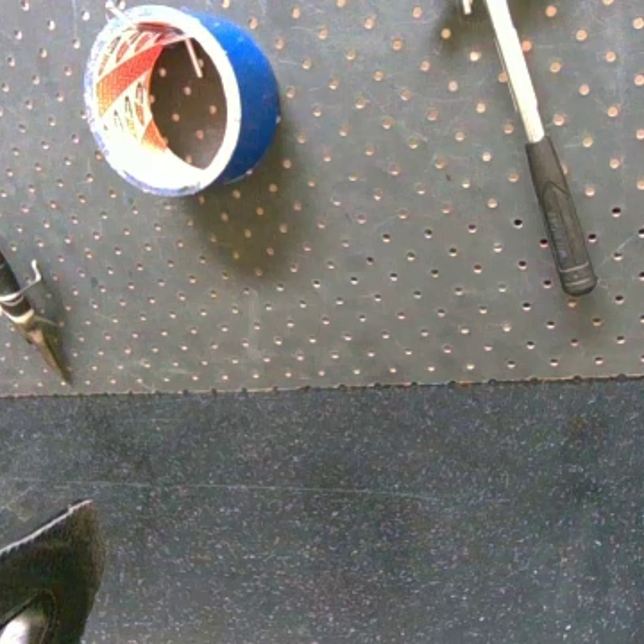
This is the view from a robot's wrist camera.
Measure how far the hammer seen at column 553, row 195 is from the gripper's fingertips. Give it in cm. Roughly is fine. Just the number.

25

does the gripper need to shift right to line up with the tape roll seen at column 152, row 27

No

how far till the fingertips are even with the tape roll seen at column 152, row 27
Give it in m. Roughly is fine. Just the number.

0.25

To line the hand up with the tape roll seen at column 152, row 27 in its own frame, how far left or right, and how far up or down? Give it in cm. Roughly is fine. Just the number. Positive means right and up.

[-12, 7]

